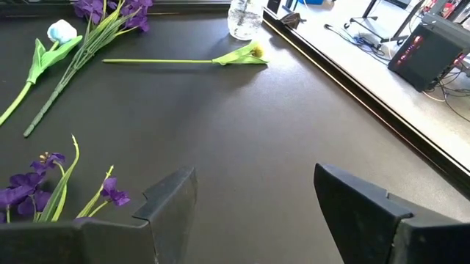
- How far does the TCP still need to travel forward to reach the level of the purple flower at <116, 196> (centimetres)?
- 7.7 cm ahead.
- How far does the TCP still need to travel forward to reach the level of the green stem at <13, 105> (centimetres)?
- 18.2 cm ahead.
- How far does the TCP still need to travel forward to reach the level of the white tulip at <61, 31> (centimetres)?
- 30.3 cm ahead.
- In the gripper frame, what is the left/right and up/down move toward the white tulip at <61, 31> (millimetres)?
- It's 288 mm left and 74 mm up in the gripper's frame.
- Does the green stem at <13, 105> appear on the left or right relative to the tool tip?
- Left, that's it.
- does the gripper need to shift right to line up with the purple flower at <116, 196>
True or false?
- False.
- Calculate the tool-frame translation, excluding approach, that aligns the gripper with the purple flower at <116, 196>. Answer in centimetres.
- You'd move 11.7 cm left and 6.8 cm down.
